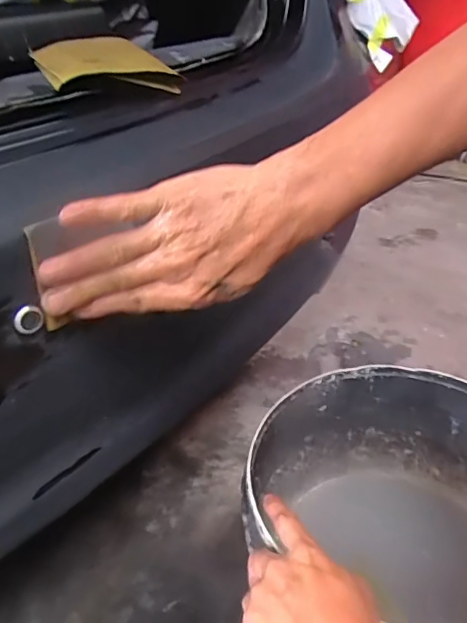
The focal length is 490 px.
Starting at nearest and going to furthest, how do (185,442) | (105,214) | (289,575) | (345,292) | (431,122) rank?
(431,122), (105,214), (289,575), (185,442), (345,292)

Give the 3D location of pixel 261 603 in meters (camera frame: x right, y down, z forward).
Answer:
(0.020, 0.206, 0.344)

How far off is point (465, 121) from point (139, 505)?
0.815 meters

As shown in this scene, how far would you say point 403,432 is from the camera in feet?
2.038

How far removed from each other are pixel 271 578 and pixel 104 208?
0.930 feet

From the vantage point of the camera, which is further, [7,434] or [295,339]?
[295,339]

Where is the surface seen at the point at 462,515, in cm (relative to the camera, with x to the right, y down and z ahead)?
(28.4, 25.3, 60.5)

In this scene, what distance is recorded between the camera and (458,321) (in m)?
1.201

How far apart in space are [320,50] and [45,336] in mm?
488

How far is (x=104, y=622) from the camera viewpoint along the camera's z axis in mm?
716

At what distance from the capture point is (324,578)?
33.5 cm

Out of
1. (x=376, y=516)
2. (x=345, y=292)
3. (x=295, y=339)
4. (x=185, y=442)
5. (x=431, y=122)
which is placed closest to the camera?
(x=431, y=122)

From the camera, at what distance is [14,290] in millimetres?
318

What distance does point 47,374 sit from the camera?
361 millimetres

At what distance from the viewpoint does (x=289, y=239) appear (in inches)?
12.61

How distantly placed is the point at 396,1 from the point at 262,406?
0.751 meters

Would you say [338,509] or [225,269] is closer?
[225,269]

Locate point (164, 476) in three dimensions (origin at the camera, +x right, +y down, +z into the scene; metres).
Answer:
(-0.132, 0.313, 0.924)

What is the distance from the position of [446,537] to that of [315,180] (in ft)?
1.669

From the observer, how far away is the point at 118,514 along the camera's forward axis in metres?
0.871

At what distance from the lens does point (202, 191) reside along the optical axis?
0.319m

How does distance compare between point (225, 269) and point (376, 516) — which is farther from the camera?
point (376, 516)

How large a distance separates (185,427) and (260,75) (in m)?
0.696
